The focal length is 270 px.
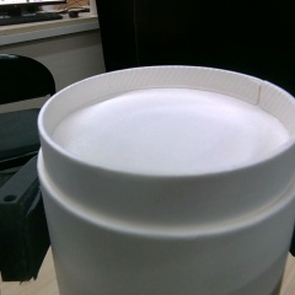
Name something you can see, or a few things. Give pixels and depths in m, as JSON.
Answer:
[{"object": "top cup", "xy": [170, 178], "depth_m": 0.047}]

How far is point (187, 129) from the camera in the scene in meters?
0.081

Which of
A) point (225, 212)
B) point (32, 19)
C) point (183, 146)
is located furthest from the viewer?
point (32, 19)

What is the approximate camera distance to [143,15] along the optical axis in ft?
4.412

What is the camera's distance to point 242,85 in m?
0.094

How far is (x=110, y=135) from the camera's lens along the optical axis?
0.258 ft

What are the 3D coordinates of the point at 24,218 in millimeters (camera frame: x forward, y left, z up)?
(67, 32, -18)

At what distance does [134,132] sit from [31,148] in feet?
3.300

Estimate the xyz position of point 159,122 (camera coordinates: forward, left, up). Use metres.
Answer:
(0.085, -0.004, 0.008)

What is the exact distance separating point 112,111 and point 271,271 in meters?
0.065

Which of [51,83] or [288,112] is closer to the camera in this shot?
[288,112]

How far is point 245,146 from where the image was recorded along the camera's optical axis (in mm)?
73

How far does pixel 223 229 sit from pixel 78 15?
1784 millimetres

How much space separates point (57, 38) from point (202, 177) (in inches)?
63.46

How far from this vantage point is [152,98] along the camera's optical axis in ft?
0.320

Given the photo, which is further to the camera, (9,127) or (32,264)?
(9,127)

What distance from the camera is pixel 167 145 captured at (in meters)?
0.074

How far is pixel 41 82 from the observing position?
85.5cm
